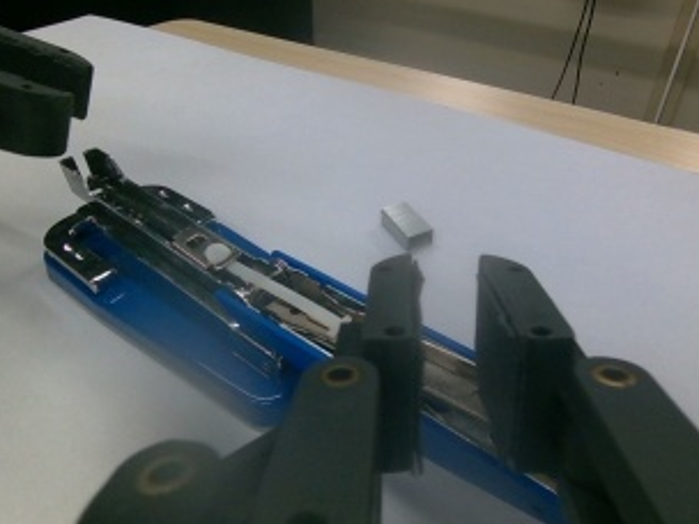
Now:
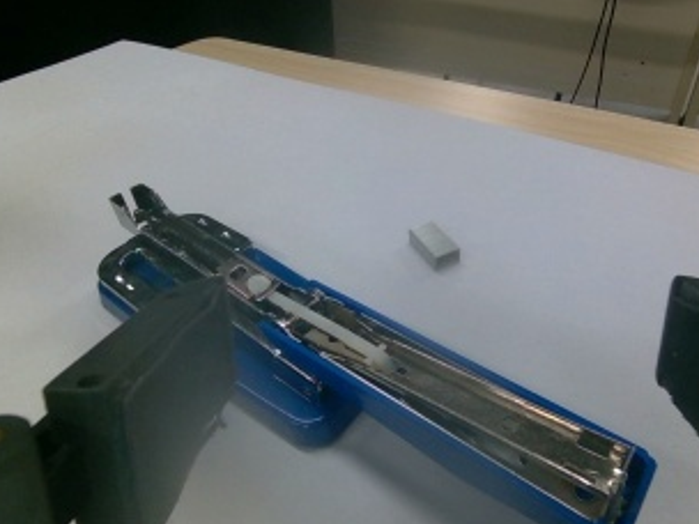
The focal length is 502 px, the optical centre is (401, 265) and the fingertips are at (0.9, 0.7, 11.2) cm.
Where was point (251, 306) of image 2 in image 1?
[209, 276]
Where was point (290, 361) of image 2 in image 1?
[249, 336]
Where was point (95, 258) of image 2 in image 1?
[43, 227]
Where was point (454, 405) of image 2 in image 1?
[421, 378]
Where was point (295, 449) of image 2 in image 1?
[251, 429]
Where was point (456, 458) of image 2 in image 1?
[434, 440]
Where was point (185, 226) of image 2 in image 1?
[143, 195]
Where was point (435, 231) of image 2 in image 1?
[408, 211]
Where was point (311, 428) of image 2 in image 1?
[269, 406]
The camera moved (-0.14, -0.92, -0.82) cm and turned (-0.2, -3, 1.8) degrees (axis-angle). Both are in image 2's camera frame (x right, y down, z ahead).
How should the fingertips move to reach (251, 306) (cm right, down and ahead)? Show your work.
Match in image 1: (209, 276)
Lens distortion: small
Corrected for the turn = (209, 276) rotated by (0.2, 3, -1.8) degrees = (239, 280)
Parallax in y = 280 - 306 = -26 px
Pixels from centre = 280 - 265 = 15 px
Depth = (focal length * move down - pixels from centre * move ahead) / parallax = (502 * (-0.92) - 15 * (-0.82)) / (-26) = (-461.84 - (-12.3)) / (-26) = -449.54 / (-26) = 17.3 cm
Right of the camera = (x - centre x) * depth / focal length = (251 - 401) * 17.3 / 502 = -5.2 cm
Down from the camera = (y - centre y) * depth / focal length = (306 - 265) * 17.3 / 502 = 1.4 cm
From the fingertips = (right, down, depth) - fingertips = (-5.2, 1.4, 17.3) - (0.9, 0.7, 11.2) = (-6.1, 0.7, 6.1) cm
Between the fingers? no
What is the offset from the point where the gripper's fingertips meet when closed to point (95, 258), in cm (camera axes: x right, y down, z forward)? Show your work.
Match in image 1: (43, 227)
Lens distortion: small
Corrected for the turn = (43, 227) rotated by (0.2, 3, -1.8) degrees = (80, 237)
Parallax in y = 237 - 258 = -21 px
Pixels from centre = 237 - 265 = -28 px
Depth = (focal length * move down - pixels from centre * move ahead) / parallax = (502 * (-0.92) - (-28) * (-0.82)) / (-21) = (-461.84 - 22.96) / (-21) = -484.8 / (-21) = 23.1 cm
Right of the camera = (x - centre x) * depth / focal length = (95 - 401) * 23.1 / 502 = -14.1 cm
Down from the camera = (y - centre y) * depth / focal length = (258 - 265) * 23.1 / 502 = -0.3 cm
From the fingertips = (right, down, depth) - fingertips = (-14.1, -0.3, 23.1) - (0.9, 0.7, 11.2) = (-15.0, -1.0, 11.9) cm
Between the fingers? no
